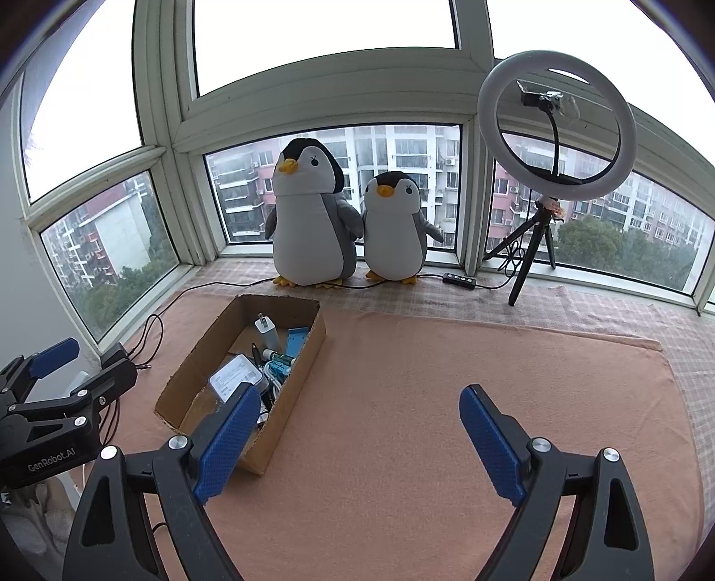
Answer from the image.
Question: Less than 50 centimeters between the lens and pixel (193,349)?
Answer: Yes.

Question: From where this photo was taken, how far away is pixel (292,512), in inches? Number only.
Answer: 9.4

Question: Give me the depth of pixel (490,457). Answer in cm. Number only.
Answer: 7.6

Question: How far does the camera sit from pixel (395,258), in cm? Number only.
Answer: 51.7

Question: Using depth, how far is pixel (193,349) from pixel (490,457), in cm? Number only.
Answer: 41.2

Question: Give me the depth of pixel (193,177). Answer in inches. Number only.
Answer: 22.9

